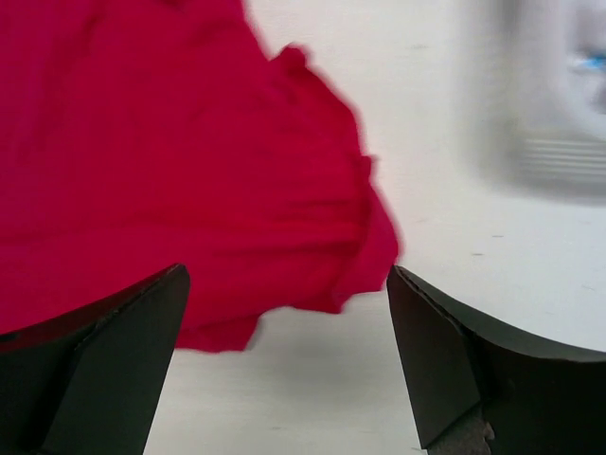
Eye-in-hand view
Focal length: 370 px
Prompt: In this image, is pixel [68, 123] over 7.4 in away from the camera? Write 1 for yes and 0 for no.
Response: 1

Prompt: Camera-to-pixel [105, 391] range?
Response: Close to 3 in.

Prompt: Which is the more distant of pixel [86, 68] and pixel [464, 333]?
Response: My answer is pixel [86, 68].

